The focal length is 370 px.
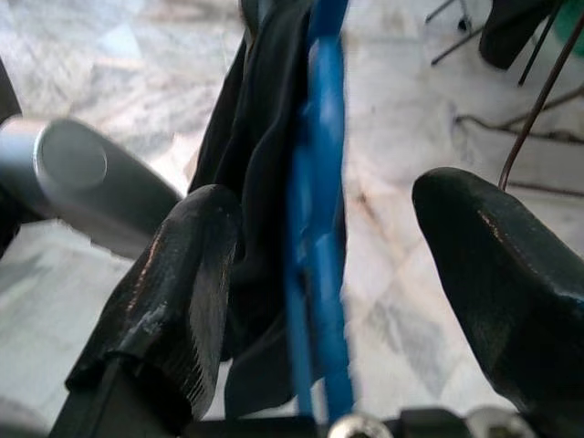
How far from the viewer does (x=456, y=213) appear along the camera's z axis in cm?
8.1

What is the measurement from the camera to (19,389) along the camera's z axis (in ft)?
2.576

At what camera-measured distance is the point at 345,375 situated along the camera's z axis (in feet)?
0.345

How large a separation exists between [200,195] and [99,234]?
304 mm

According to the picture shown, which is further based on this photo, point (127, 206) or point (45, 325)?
point (45, 325)

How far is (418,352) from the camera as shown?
93.1 cm

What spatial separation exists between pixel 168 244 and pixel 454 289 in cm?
6.3

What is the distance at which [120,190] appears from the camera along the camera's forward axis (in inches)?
12.90

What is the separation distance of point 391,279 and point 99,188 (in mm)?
880

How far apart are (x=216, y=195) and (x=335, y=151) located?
0.041m

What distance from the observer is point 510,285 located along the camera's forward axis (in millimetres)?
63

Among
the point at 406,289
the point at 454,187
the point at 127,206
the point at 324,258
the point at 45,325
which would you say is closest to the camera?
the point at 454,187

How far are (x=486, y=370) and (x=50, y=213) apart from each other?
33.1cm

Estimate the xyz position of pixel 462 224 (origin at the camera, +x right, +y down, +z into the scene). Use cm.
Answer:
(3.7, 0.2, 7.9)

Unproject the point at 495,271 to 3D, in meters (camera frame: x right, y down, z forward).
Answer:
(0.037, 0.010, 0.067)

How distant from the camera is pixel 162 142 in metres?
1.234

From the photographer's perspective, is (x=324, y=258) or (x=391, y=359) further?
(x=391, y=359)

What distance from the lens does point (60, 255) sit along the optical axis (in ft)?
3.140

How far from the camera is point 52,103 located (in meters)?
1.276

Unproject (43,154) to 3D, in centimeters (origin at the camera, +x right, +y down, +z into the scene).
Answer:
(-18.9, -4.7, 28.0)

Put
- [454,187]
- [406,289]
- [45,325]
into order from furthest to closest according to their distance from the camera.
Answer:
[406,289] > [45,325] > [454,187]

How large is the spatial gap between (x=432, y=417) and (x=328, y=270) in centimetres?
5.5

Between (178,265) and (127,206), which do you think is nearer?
(178,265)
